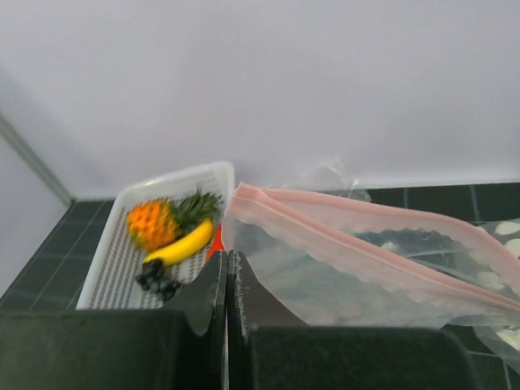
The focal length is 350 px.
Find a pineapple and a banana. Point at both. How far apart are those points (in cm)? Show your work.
Pineapple: pixel (159, 221), depth ≈ 66.4 cm
Banana: pixel (193, 242), depth ≈ 67.5 cm
Offset across the image ≈ 7.5 cm
Depth offset = 67.5 - 66.4 = 1.1 cm
Total distance = sqrt(offset across the image^2 + depth offset^2) = sqrt(7.5^2 + 1.1^2) = 7.6 cm
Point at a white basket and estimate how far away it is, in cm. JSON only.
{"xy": [110, 288], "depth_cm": 62.7}
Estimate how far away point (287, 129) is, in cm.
65.7
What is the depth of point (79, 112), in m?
0.779
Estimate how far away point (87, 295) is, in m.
0.580
